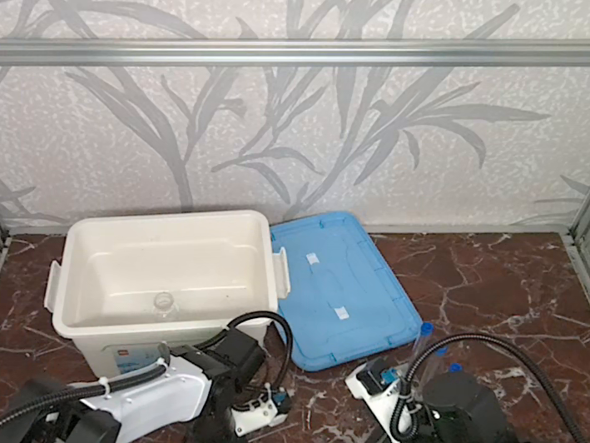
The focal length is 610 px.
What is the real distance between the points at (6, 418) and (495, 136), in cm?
97.5
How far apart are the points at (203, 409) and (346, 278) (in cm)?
53.9
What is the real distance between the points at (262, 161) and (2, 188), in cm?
50.9
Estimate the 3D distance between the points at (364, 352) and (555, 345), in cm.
33.7
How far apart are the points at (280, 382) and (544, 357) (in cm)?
49.2
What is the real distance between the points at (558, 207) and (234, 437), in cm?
84.2
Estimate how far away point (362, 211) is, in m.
1.255
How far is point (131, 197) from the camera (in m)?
1.222
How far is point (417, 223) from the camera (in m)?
1.285
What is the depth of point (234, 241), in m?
1.033
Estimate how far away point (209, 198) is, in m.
1.223
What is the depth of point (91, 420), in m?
0.501
